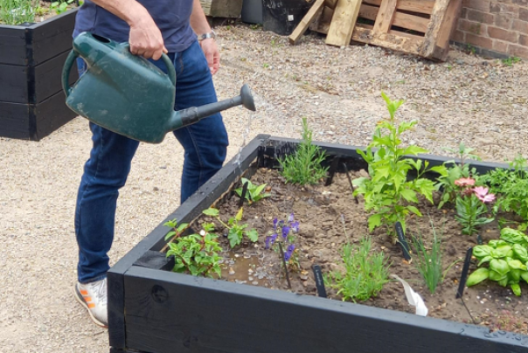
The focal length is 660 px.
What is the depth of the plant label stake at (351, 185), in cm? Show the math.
Opposite edges: (343, 162), (358, 203)
Actual size ≈ 16.6 cm
Apparent size = sqrt((358 - 343)^2 + (203 - 162)^2) = 44 px
Distance = focal length * actual size / apparent size = 660 * 16.6 / 44 = 249.0 cm
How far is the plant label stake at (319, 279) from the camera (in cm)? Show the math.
Opposite edges: (315, 264), (322, 297)
Actual size ≈ 8.9 cm
Apparent size = sqrt((322 - 315)^2 + (297 - 264)^2) = 34 px
Distance = focal length * actual size / apparent size = 660 * 8.9 / 34 = 172.8 cm
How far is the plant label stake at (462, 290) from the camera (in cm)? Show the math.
Opposite edges: (469, 247), (472, 322)
Actual size ≈ 20.8 cm
Apparent size = sqrt((472 - 469)^2 + (322 - 247)^2) = 75 px
Distance = focal length * actual size / apparent size = 660 * 20.8 / 75 = 183.0 cm
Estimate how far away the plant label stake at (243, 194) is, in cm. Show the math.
Opposite edges: (246, 181), (240, 207)
Actual size ≈ 9.4 cm
Apparent size = sqrt((246 - 240)^2 + (207 - 181)^2) = 27 px
Distance = focal length * actual size / apparent size = 660 * 9.4 / 27 = 229.8 cm
